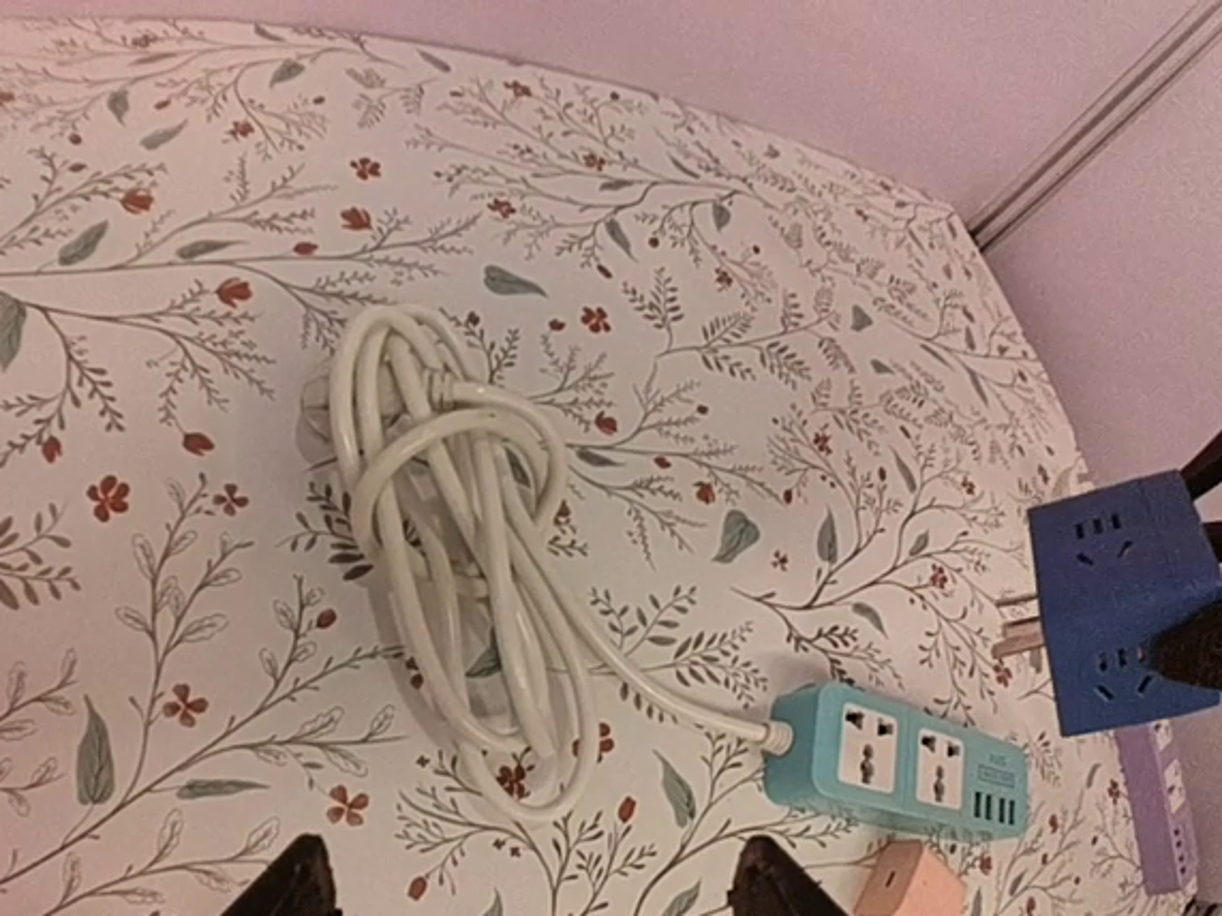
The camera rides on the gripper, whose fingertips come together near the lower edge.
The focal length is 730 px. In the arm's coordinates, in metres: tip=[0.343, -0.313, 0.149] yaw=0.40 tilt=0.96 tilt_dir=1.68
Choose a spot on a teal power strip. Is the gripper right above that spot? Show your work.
Teal power strip: pixel (869, 758)
Going straight down, the gripper lands at: (363, 856)
Offset right in the image ≈ 0.196 m
Offset up in the image ≈ 0.032 m
Image right, in the arm's axes = (cos(yaw), sin(yaw)) = (cos(0.40), sin(0.40)) = (0.921, 0.389)
Image up, in the arm's axes = (-sin(yaw), cos(yaw)) = (-0.389, 0.921)
Move = offset right * image right + offset up * image up = 0.196 * (0.921, 0.389) + 0.032 * (-0.389, 0.921) = (0.168, 0.106) m
Target = tip + move = (0.343, -0.313) + (0.168, 0.106) = (0.511, -0.207) m
Distance to move = sqrt(0.168^2 + 0.106^2) = 0.199 m
Lined up (within 0.02 m)? 0.199 >= 0.02, so no
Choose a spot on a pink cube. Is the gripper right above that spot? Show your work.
Pink cube: pixel (912, 899)
Going straight down, the gripper lands at: (363, 856)
Offset right in the image ≈ 0.221 m
Offset up in the image ≈ -0.032 m
Image right, in the arm's axes = (cos(yaw), sin(yaw)) = (cos(0.40), sin(0.40)) = (0.921, 0.389)
Image up, in the arm's axes = (-sin(yaw), cos(yaw)) = (-0.389, 0.921)
Move = offset right * image right + offset up * image up = 0.221 * (0.921, 0.389) + (-0.032) * (-0.389, 0.921) = (0.216, 0.056) m
Target = tip + move = (0.343, -0.313) + (0.216, 0.056) = (0.559, -0.257) m
Distance to move = sqrt(0.216^2 + 0.056^2) = 0.223 m
Lined up (within 0.02 m)? 0.223 >= 0.02, so no
